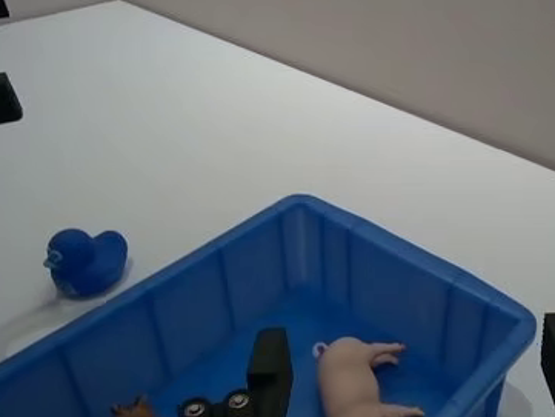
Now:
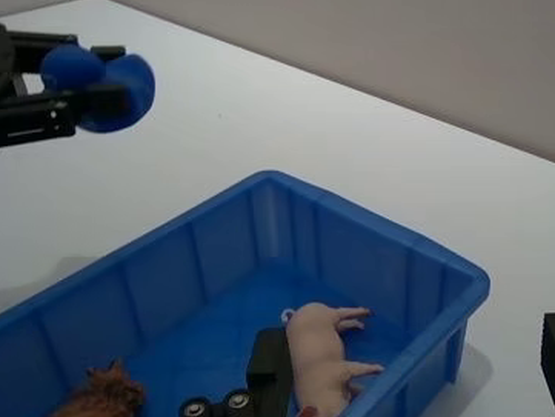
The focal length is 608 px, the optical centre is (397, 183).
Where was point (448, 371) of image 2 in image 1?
[487, 414]
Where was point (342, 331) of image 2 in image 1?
[375, 368]
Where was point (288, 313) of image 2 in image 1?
[320, 347]
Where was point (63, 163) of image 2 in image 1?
[85, 176]
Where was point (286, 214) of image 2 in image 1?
[317, 240]
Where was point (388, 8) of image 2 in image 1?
[419, 20]
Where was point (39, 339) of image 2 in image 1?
[62, 375]
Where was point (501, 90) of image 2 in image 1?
[536, 107]
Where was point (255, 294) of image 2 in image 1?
[284, 323]
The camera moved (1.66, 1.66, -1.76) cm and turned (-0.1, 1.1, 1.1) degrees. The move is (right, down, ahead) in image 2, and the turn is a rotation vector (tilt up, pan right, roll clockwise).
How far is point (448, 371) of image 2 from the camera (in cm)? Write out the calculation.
Same point in image 1: (487, 414)
Lens distortion: small
Corrected for the turn = (487, 414) rotated by (0.1, -1.1, -1.1) degrees = (479, 411)
Shift in y = 411 - 371 = 40 px
Pixels from centre = 411 - 183 = 228 px
Depth = (focal length * move down - pixels from centre * move ahead) / shift = (608 * 1.66 - 228 * (-1.76)) / 40 = (1009.28 - (-401.28)) / 40 = 1410.56 / 40 = 35.3 cm
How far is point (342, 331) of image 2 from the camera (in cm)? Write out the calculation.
Same point in image 1: (375, 368)
Lens distortion: small
Corrected for the turn = (375, 368) rotated by (0.1, -1.1, -1.1) degrees = (367, 367)
Shift in y = 367 - 331 = 36 px
Pixels from centre = 367 - 183 = 184 px
Depth = (focal length * move down - pixels from centre * move ahead) / shift = (608 * 1.66 - 184 * (-1.76)) / 36 = (1009.28 - (-323.84)) / 36 = 1333.12 / 36 = 37.0 cm
